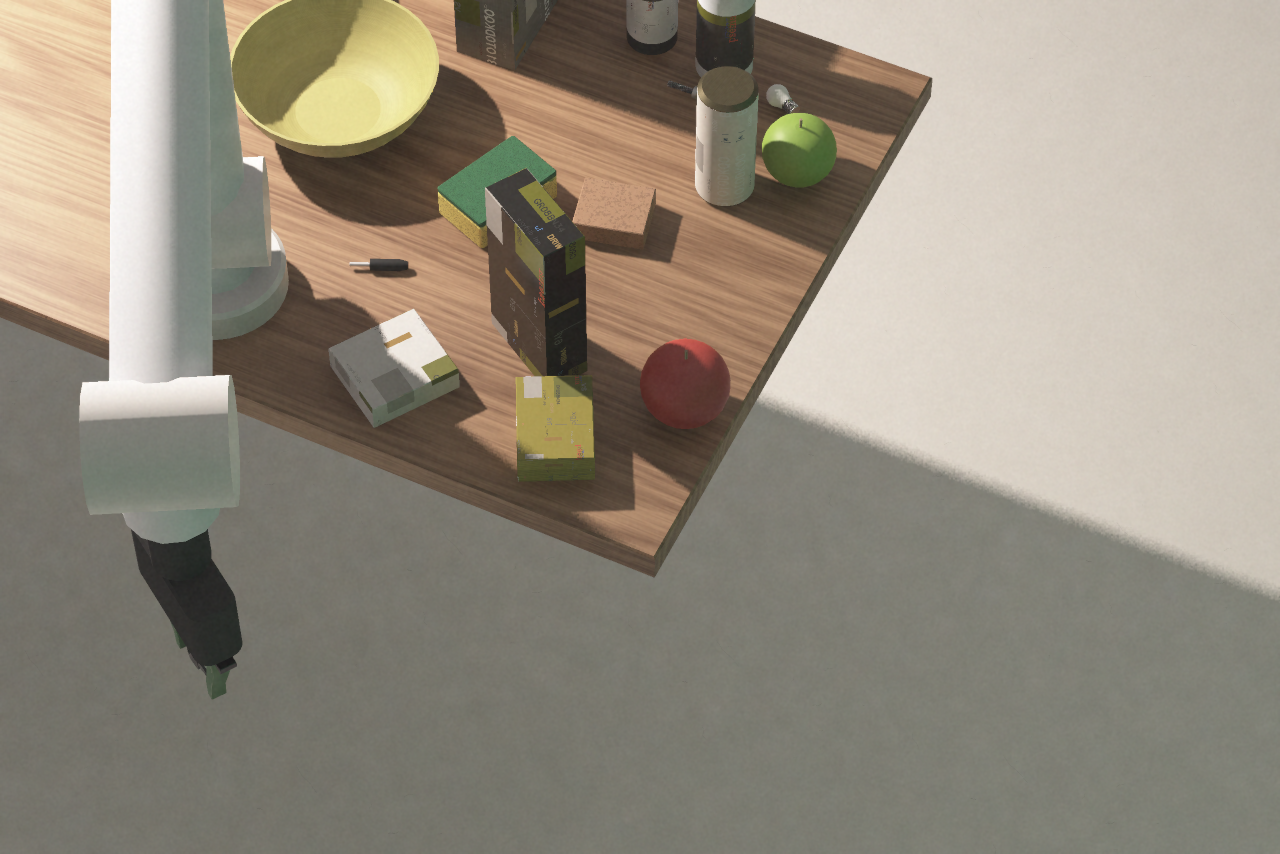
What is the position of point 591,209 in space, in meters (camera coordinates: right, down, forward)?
(-0.043, -0.192, 3.043)

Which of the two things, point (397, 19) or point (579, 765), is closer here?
point (397, 19)

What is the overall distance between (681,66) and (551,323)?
399 mm

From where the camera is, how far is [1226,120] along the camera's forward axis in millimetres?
4172

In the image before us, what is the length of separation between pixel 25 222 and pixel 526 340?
47.8cm

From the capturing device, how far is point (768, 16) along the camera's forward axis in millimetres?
4273

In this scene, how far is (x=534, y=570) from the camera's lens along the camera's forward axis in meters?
3.780

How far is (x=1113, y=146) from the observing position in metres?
4.147

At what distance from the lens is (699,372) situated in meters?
2.878

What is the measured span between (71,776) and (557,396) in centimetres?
97.2

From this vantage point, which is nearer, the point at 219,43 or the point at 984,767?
the point at 219,43

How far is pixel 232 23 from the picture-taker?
320.5 cm

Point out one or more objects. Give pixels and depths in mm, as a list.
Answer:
- box (555, 428): 2888 mm
- can (726, 136): 2993 mm

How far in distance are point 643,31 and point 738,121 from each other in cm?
22.0

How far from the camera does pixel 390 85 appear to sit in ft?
10.328

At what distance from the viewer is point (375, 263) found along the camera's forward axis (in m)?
3.021

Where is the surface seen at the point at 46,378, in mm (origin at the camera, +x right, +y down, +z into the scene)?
(-676, -55, 3936)

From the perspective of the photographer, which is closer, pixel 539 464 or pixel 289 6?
pixel 539 464
